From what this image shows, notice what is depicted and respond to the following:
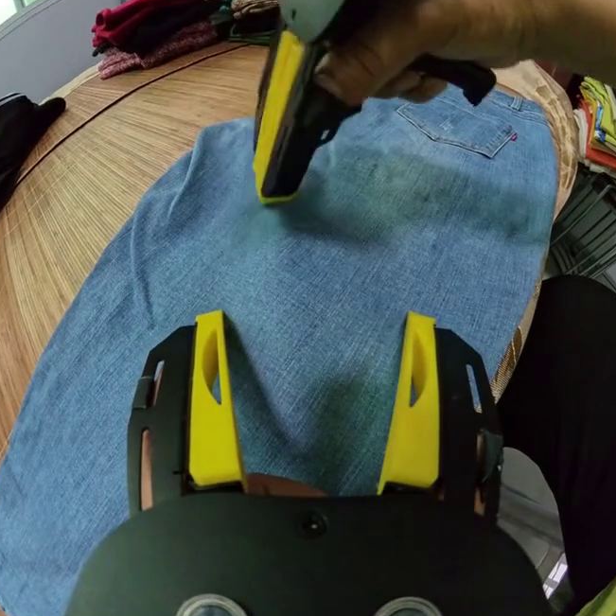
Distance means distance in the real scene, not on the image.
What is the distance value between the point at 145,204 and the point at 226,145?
0.485 ft

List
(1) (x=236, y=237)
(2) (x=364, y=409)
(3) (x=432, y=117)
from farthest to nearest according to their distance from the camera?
(3) (x=432, y=117), (1) (x=236, y=237), (2) (x=364, y=409)

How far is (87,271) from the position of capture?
316mm

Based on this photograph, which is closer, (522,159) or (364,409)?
(364,409)

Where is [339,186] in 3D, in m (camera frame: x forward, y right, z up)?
(0.328, 0.040, 0.158)

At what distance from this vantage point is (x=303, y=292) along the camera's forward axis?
267 millimetres

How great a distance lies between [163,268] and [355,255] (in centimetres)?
22.1

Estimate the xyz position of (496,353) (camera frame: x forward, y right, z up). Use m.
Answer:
(0.225, 0.188, -0.044)

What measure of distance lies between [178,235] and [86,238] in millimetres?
207

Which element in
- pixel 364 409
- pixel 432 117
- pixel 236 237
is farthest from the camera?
pixel 432 117

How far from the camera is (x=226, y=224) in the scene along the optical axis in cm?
30.7

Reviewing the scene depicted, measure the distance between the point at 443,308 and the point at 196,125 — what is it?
1.856ft

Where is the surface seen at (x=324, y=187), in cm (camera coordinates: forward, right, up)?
(32.7, 2.1, 15.5)

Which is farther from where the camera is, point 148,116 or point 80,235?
point 148,116

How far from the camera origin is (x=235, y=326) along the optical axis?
10.12 inches

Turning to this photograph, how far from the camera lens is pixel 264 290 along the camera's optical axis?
0.27m

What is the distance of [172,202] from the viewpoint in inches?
12.25

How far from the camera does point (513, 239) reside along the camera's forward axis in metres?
0.29

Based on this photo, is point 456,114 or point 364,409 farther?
point 456,114

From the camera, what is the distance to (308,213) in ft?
1.02

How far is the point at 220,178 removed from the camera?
1.098ft

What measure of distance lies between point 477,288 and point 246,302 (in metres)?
0.25

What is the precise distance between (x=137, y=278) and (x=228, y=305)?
12.6 cm
